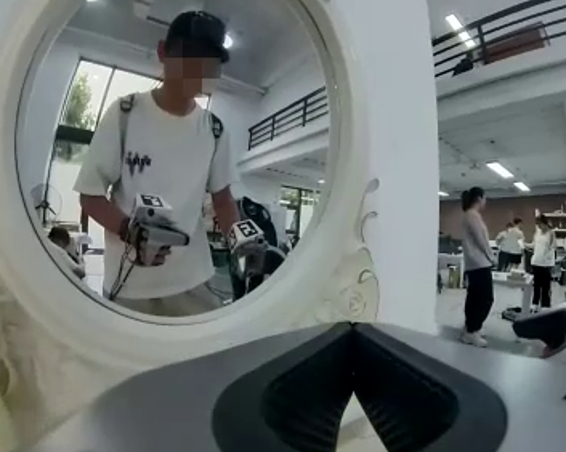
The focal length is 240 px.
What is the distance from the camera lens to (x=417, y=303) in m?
0.567

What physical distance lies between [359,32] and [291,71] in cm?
20.5

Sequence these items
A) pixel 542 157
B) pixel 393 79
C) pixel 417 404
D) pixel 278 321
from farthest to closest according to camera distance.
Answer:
pixel 542 157 → pixel 393 79 → pixel 278 321 → pixel 417 404

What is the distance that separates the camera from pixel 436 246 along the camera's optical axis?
0.631 metres

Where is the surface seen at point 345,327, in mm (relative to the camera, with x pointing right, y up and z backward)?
(25, -45, -100)

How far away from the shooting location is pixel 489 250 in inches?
65.19

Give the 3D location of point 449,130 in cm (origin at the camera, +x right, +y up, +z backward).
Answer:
(224.7, 133.4, -262.4)

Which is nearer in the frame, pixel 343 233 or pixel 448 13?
pixel 343 233

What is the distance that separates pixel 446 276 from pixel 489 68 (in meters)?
3.801

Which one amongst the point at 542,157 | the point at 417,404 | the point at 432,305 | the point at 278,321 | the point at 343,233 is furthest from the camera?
the point at 542,157

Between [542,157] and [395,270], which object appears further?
[542,157]

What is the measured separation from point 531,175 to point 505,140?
1796 millimetres

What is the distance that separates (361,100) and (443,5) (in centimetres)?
470.0

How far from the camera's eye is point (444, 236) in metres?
3.979

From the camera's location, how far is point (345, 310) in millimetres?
380

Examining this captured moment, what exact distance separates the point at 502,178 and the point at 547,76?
3021 mm

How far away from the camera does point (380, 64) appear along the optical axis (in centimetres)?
44.5

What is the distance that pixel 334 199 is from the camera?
0.387m

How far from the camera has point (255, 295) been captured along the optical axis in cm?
33.9

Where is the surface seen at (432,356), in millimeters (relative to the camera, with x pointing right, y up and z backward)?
(47, -46, -66)

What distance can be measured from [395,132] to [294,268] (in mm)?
383

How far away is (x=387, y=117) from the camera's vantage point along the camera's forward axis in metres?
0.464

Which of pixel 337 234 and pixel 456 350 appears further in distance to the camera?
pixel 337 234
